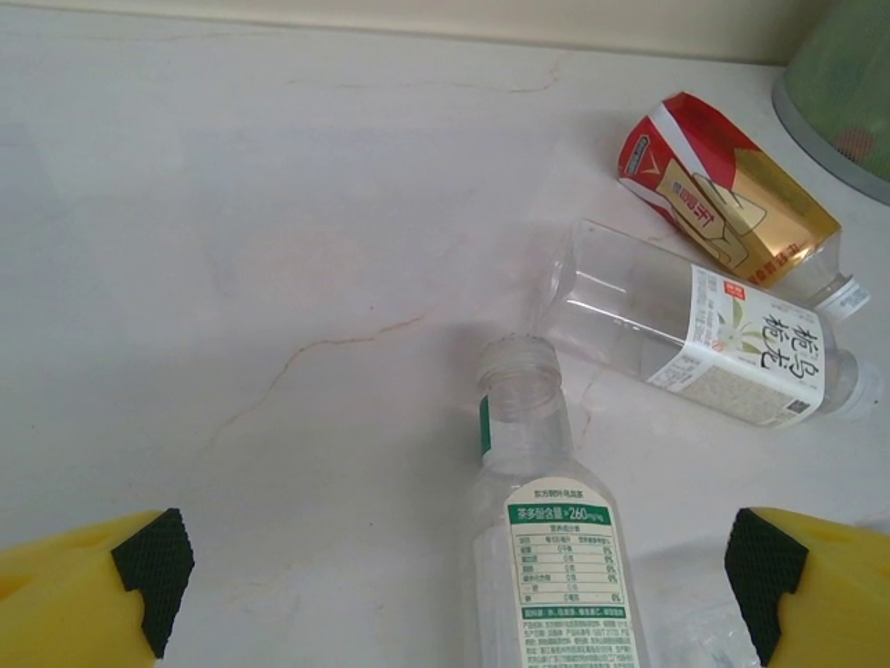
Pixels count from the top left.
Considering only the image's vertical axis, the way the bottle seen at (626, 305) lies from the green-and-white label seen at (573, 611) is up.
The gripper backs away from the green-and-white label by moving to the left.
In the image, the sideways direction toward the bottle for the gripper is right.
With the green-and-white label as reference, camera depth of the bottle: farther.
